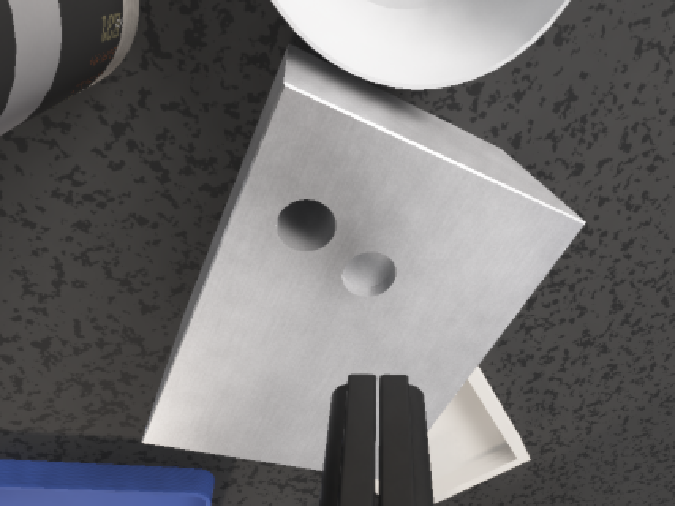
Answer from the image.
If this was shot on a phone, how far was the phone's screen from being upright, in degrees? 58
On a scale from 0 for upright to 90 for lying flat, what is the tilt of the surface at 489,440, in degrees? 90
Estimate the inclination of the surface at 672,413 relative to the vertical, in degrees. 90
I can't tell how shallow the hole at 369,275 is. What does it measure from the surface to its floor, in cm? 0.5
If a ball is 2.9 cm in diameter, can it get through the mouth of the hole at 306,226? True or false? False.
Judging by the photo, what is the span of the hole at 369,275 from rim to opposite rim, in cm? 1.5
